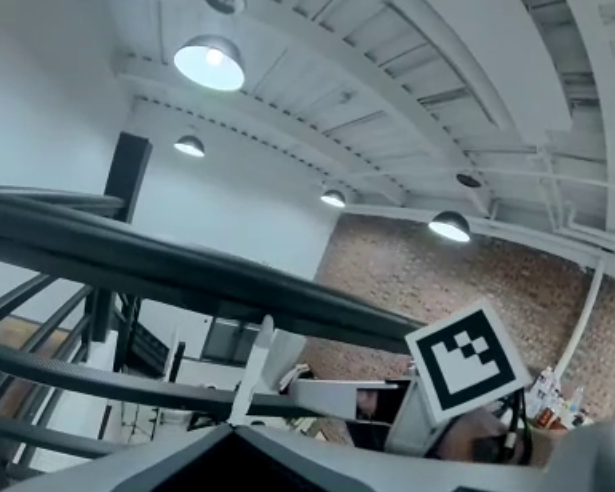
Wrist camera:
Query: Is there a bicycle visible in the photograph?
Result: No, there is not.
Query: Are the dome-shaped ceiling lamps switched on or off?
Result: The dome-shaped ceiling lamps are switched on.
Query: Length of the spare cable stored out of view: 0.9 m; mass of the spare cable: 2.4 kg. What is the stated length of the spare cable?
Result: The stated length of the spare cable is 0.9 m.
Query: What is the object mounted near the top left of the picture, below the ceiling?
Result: A dome-shaped pendant lamp
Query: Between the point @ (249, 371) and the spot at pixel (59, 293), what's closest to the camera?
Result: The point @ (249, 371)
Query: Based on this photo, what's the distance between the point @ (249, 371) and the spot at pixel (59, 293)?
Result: 4.05 m
